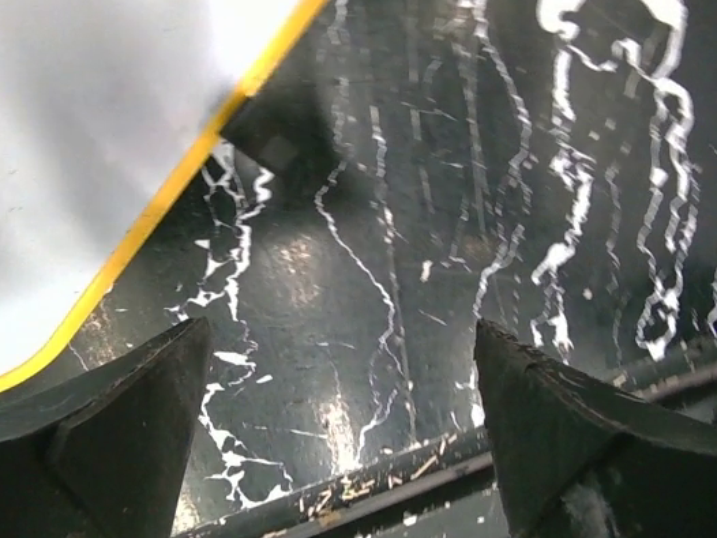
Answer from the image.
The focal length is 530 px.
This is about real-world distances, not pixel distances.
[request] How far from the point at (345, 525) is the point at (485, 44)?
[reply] 22cm
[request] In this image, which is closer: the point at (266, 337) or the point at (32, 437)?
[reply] The point at (32, 437)
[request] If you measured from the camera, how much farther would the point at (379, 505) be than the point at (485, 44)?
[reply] 8cm
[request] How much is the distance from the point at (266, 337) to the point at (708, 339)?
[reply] 24cm
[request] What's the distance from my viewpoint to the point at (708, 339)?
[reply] 29cm
